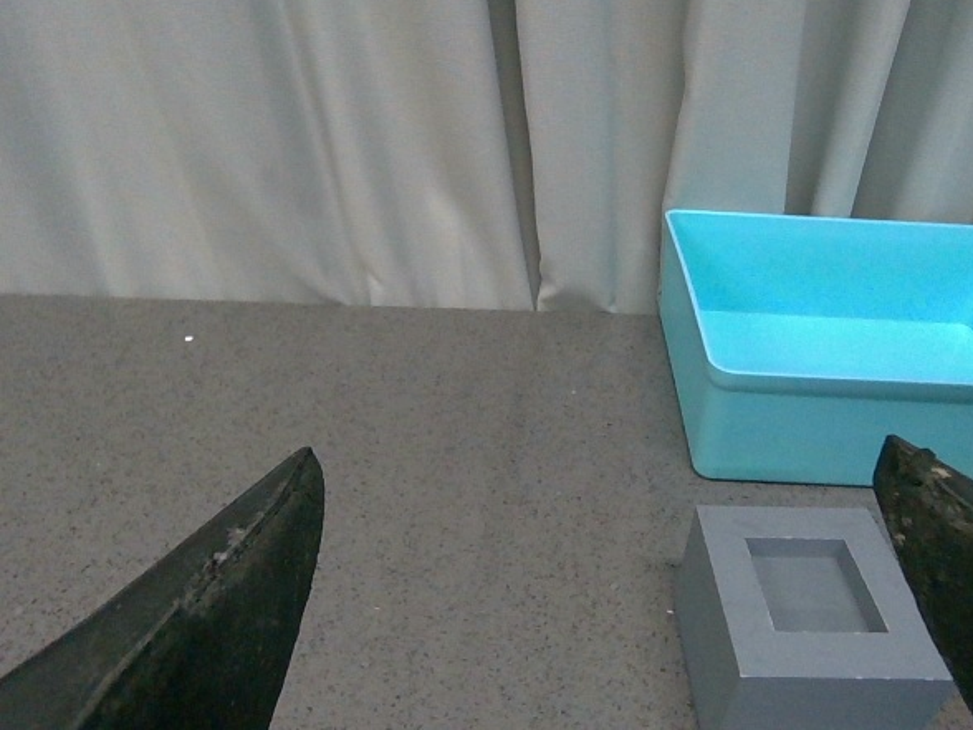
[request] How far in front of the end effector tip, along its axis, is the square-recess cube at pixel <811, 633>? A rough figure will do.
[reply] roughly 10 cm
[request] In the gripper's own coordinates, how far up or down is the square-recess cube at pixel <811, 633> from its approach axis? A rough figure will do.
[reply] down 18 cm
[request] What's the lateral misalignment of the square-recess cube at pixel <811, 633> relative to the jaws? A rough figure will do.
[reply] right 11 cm
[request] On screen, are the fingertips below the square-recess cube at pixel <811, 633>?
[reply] no
